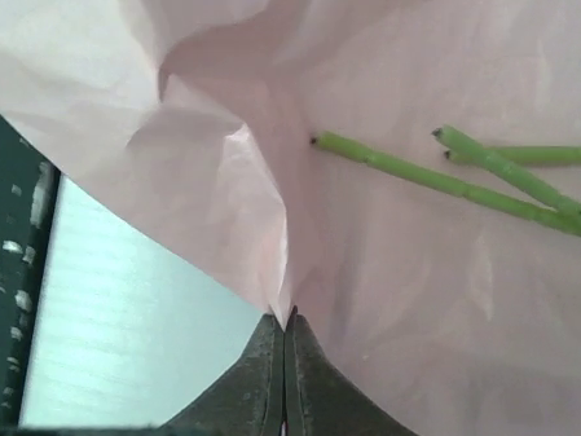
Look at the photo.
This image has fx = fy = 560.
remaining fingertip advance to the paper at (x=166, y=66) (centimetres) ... 2
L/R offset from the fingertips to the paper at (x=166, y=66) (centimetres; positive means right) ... -2
